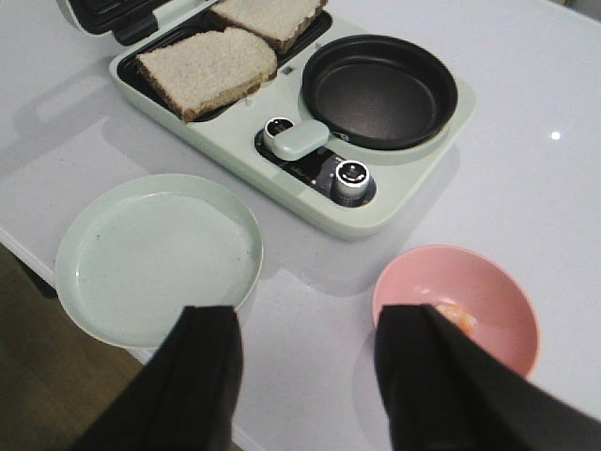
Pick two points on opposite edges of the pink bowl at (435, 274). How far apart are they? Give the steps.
Actual span: about 12.9 cm
Edges: (381, 273), (537, 327)
Span in the image = sqrt((537 - 381)^2 + (327 - 273)^2) = 165 px
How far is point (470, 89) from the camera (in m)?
0.524
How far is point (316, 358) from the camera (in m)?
0.407
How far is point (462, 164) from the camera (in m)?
0.546
